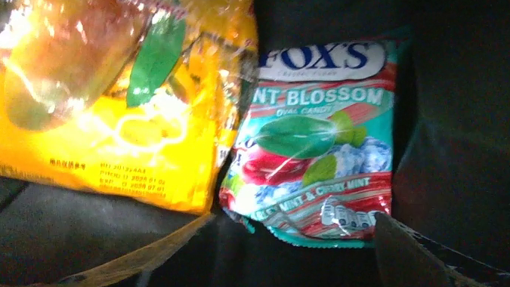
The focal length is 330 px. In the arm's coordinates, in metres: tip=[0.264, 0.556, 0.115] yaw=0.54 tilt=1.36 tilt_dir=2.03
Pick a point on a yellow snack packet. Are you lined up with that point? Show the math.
Yellow snack packet: pixel (113, 70)
Spot straight below the gripper: (279, 238)
Offset right in the image ≈ -0.095 m
Offset up in the image ≈ 0.075 m
Image right, in the arm's axes = (cos(yaw), sin(yaw)) = (cos(0.54), sin(0.54)) = (0.858, 0.514)
Image up, in the arm's axes = (-sin(yaw), cos(yaw)) = (-0.514, 0.858)
Move = offset right × image right + offset up × image up = -0.095 × (0.858, 0.514) + 0.075 × (-0.514, 0.858) = (-0.120, 0.016) m
Goal = tip + move = (0.264, 0.556) + (-0.120, 0.016) = (0.144, 0.572) m
Distance to move = √((-0.120)² + 0.016²) = 0.121 m
Lined up (within 0.02 m)? 0.121 ≥ 0.02, so no
